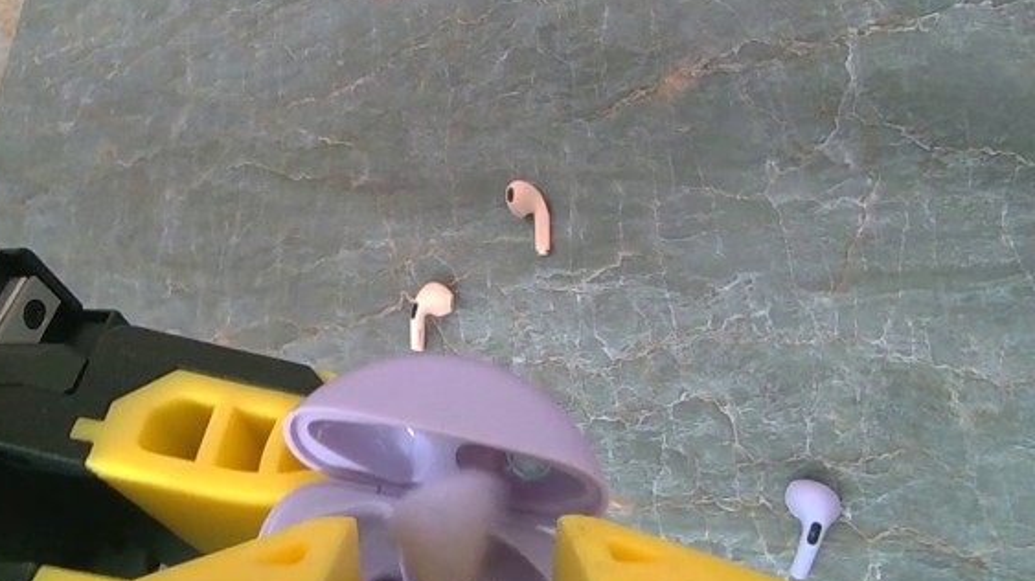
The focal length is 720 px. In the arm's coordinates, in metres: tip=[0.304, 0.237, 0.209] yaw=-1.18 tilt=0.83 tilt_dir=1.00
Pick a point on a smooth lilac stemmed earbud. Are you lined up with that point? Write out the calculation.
Smooth lilac stemmed earbud: at (447, 524)
Spot straight below the gripper: (499, 535)
Error right in the image ≈ -0.007 m
Error up in the image ≈ 0.002 m
Image right, in the arm's axes = (cos(yaw), sin(yaw)) = (cos(-1.18), sin(-1.18)) = (0.381, -0.925)
Image up, in the arm's axes = (-sin(yaw), cos(yaw)) = (0.925, 0.381)
Move = error right · image right + error up · image up = -0.007 · (0.381, -0.925) + 0.002 · (0.925, 0.381) = (-0.001, 0.007) m
Target = tip + move = (0.304, 0.237) + (-0.001, 0.007) = (0.303, 0.244) m
Distance to move = √((-0.001)² + 0.007²) = 0.007 m
Lined up (within 0.02 m)? 0.007 < 0.02, so yes
